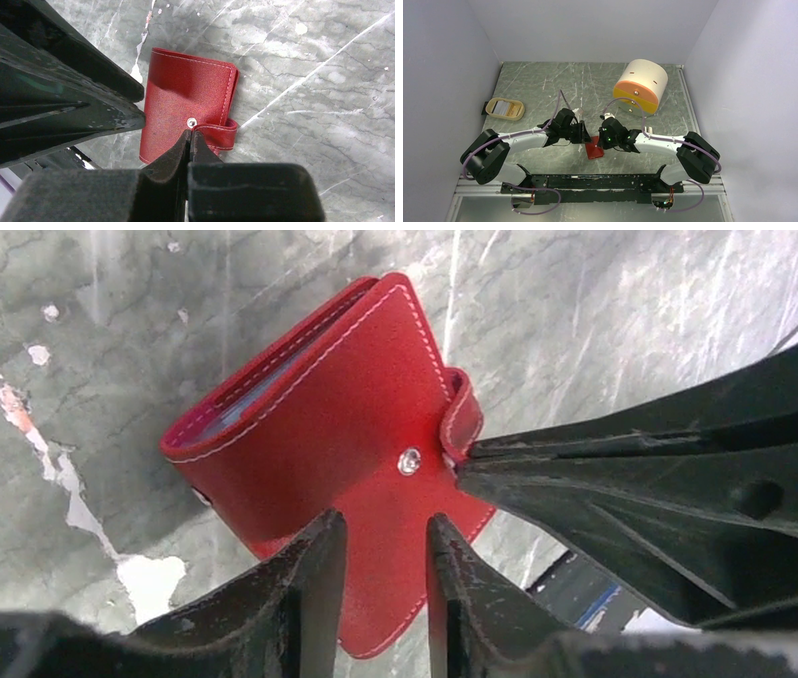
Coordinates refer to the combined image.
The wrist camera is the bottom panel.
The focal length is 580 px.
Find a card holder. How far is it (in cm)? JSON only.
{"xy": [312, 415], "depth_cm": 14.3}
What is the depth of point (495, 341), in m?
0.211
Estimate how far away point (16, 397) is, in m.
0.116
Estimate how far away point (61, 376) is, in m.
0.120
